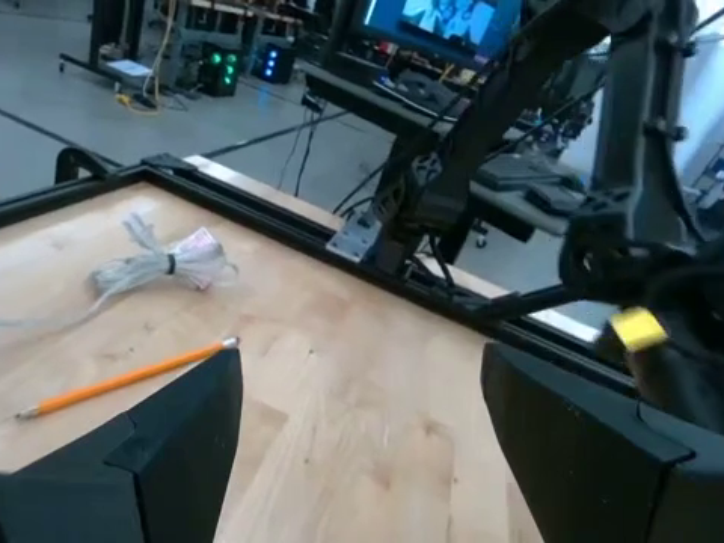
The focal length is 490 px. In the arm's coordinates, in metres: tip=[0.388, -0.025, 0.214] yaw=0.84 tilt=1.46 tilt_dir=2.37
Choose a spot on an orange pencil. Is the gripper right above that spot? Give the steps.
Orange pencil: at (70, 398)
Spot straight below the gripper: below the image
Offset right in the image ~ -0.116 m
Offset up in the image ~ 0.176 m
Image right, in the arm's axes = (cos(yaw), sin(yaw)) = (cos(0.84), sin(0.84)) = (0.667, 0.745)
Image up, in the arm's axes = (-sin(yaw), cos(yaw)) = (-0.745, 0.667)
Move = offset right * image right + offset up * image up = -0.116 * (0.667, 0.745) + 0.176 * (-0.745, 0.667) = (-0.208, 0.031) m
Target = tip + move = (0.388, -0.025) + (-0.208, 0.031) = (0.180, 0.006) m
Length of the move = sqrt((-0.208)**2 + 0.031**2) = 0.210 m
Lined up (within 0.02 m)? 0.210 >= 0.02, so no
